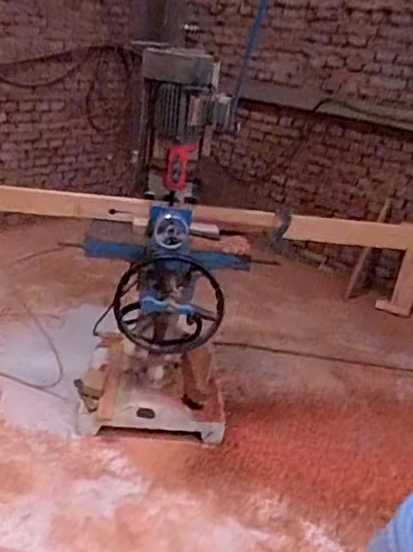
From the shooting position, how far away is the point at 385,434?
7.107 ft

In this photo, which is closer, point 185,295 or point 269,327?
point 185,295

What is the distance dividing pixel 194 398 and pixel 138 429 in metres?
0.222

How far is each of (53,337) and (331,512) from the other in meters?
1.262

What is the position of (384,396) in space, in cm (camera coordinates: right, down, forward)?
(74.3, 50.3, 240.9)

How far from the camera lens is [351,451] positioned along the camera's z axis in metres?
2.042

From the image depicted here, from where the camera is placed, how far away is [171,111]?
1.681 meters

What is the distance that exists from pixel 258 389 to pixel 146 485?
696 mm

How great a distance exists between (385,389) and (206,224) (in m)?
1.188

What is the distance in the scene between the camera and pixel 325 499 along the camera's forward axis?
5.926ft

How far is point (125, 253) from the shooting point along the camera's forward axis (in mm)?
1703

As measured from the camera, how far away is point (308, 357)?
8.668ft

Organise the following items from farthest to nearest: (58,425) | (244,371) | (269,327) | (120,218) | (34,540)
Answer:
(269,327) → (244,371) → (58,425) → (120,218) → (34,540)

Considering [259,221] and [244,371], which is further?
[244,371]

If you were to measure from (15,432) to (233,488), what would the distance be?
2.535ft

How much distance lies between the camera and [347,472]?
1937mm

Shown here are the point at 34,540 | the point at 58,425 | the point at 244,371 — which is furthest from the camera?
the point at 244,371

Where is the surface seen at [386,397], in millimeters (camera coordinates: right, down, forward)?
(753, 509, 2405)

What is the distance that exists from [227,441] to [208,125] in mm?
1053

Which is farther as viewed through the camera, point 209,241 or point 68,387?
point 68,387

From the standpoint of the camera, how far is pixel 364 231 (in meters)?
1.891

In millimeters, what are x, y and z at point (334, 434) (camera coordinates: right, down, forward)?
(474, 585, 2119)

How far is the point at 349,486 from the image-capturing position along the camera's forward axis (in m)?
1.882
